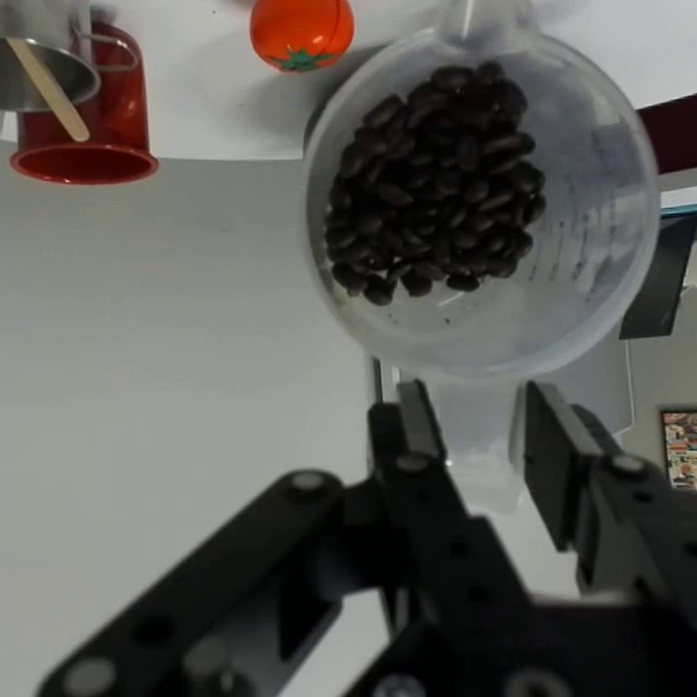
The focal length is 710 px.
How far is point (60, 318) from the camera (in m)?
0.813
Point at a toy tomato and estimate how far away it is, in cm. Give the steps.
Location: (301, 30)
Edge pixels: (250, 36), (352, 36)
Apparent span = 352 - 250 = 102 px
Real span ≈ 6.0 cm
Distance = focal length · real span / apparent span = 710 · 6.0 / 102 = 41.8 cm
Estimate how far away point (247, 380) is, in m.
1.030
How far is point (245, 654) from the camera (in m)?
0.094
